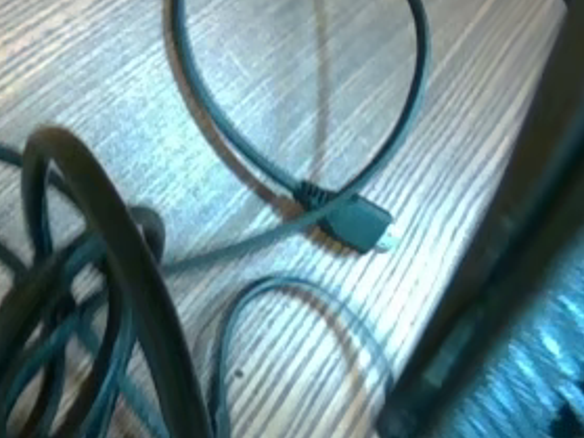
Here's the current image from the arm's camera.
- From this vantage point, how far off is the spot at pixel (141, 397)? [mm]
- 217 millimetres
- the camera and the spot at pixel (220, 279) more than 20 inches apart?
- no
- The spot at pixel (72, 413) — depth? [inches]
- 8 inches
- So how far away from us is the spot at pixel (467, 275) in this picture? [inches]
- 3 inches
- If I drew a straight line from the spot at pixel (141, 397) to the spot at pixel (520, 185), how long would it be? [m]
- 0.17 metres
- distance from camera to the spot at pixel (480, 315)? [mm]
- 76 millimetres
